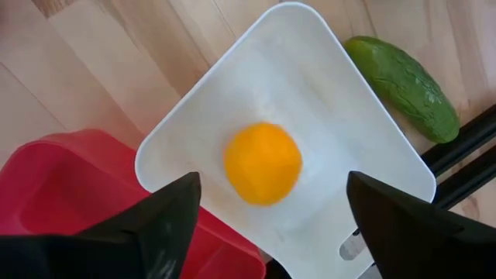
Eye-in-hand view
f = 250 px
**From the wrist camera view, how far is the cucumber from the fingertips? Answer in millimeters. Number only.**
174

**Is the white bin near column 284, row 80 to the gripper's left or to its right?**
right

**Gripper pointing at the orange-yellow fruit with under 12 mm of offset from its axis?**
No

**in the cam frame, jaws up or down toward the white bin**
up

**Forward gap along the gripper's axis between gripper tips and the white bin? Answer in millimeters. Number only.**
134

